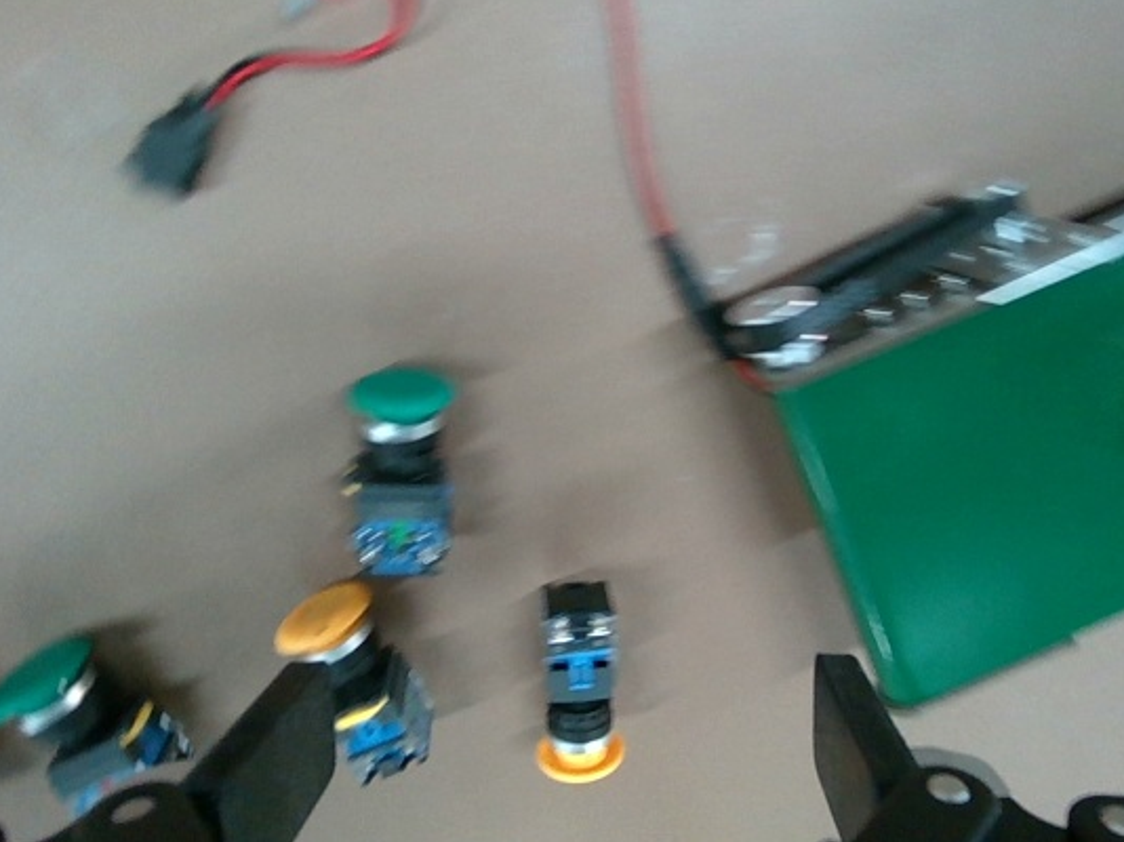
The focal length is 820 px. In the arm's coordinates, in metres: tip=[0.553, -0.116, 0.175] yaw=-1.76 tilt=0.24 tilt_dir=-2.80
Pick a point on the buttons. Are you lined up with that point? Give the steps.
Buttons: pixel (584, 670)
Spot straight below the gripper: (548, 388)
Offset right in the image ≈ 0.007 m
Offset up in the image ≈ -0.113 m
Image right, in the arm's axes = (cos(yaw), sin(yaw)) = (cos(-1.76), sin(-1.76)) = (-0.188, -0.982)
Image up, in the arm's axes = (-sin(yaw), cos(yaw)) = (0.982, -0.188)
Move = offset right × image right + offset up × image up = 0.007 × (-0.188, -0.982) + (-0.113) × (0.982, -0.188) = (-0.112, 0.014) m
Target = tip + move = (0.553, -0.116) + (-0.112, 0.014) = (0.441, -0.102) m
Length of the move = √((-0.112)² + 0.014²) = 0.113 m
Lined up (within 0.02 m)? 0.113 ≥ 0.02, so no
